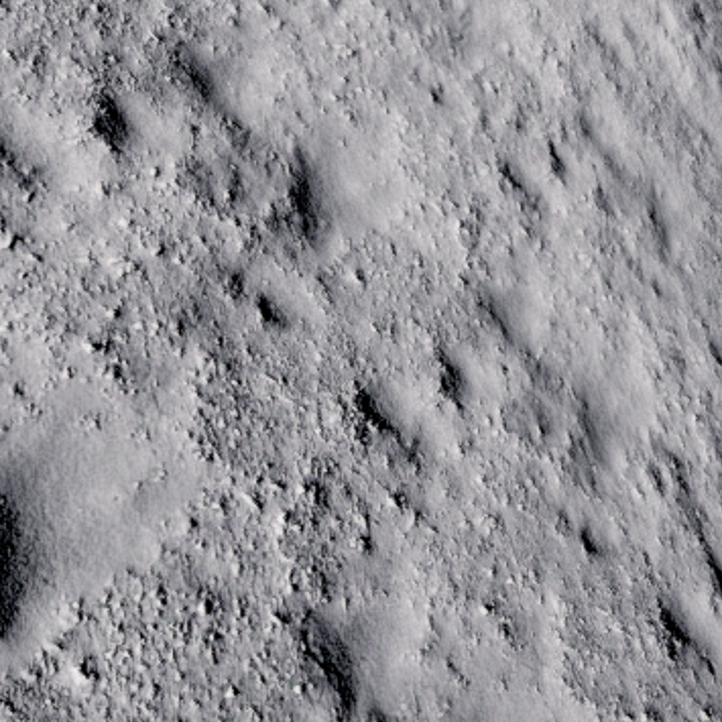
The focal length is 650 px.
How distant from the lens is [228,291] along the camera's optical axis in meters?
6.17

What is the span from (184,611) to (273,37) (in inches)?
242

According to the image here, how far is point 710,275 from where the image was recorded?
9742 millimetres

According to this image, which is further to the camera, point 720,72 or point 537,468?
point 720,72

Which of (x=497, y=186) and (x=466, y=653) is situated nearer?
(x=466, y=653)

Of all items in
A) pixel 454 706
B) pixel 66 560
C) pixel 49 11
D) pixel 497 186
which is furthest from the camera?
pixel 497 186

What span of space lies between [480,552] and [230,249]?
3762 millimetres

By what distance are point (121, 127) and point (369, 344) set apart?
311 centimetres

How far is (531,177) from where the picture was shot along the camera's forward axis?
341 inches

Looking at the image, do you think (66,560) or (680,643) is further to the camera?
(680,643)

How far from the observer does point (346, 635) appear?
17.8 ft

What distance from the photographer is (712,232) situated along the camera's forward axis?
10200mm

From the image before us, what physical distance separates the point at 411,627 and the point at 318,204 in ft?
14.1

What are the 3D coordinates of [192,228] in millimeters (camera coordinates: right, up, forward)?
(-1538, 1243, 6266)

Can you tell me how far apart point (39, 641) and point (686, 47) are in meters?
13.5

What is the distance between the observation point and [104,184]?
607cm

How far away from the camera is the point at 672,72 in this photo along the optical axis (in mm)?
11249

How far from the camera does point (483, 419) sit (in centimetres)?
684

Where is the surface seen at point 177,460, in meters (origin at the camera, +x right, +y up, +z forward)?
(-1.42, -0.79, 5.41)

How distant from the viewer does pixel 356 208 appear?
7.22 meters

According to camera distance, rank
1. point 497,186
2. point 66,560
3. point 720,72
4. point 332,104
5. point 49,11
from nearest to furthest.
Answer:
point 66,560
point 49,11
point 332,104
point 497,186
point 720,72

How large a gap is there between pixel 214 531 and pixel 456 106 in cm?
620

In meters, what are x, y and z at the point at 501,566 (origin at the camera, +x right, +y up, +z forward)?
(1.39, -1.99, 6.24)
